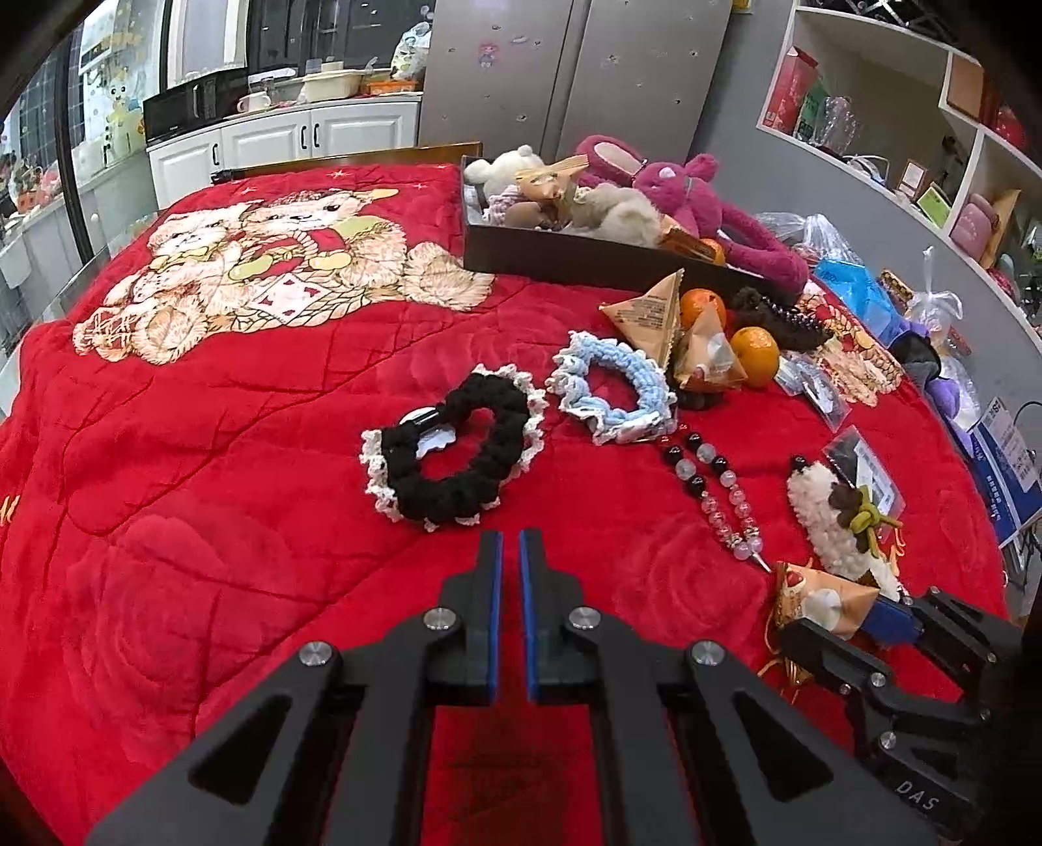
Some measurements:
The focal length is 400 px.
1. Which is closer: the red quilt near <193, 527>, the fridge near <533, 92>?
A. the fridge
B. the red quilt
B
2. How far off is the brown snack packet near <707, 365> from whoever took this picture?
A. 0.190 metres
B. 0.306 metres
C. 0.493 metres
A
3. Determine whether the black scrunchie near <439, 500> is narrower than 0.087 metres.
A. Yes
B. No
A
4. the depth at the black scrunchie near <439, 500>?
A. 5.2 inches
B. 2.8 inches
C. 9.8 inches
A
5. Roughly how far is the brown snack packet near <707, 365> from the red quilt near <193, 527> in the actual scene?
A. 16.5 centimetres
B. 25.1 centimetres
B
